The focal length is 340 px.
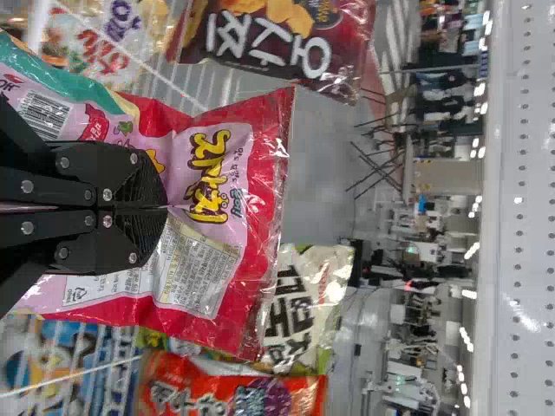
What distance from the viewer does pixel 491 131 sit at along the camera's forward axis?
336mm

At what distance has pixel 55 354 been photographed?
0.42 metres

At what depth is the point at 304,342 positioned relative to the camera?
36.0 cm

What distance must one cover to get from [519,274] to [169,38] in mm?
576

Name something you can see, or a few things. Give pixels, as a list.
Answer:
- Jagalchi bag (260,164)

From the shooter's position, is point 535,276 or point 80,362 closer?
point 535,276

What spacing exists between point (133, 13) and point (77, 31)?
0.08m

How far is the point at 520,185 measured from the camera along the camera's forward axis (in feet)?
1.05

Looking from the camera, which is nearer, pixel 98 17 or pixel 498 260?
pixel 498 260

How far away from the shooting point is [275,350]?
1.158 ft

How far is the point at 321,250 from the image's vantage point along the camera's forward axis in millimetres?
376

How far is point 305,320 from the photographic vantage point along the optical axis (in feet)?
1.18

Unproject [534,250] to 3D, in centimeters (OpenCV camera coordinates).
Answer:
(22.7, 4.0, 30.4)

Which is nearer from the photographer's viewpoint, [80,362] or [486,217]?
[486,217]

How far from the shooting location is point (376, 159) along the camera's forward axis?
14.512ft

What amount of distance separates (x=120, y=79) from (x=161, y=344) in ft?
1.41

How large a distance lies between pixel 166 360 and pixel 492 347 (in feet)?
1.08

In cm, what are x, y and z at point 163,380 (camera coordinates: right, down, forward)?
(-12.8, 19.1, 36.9)
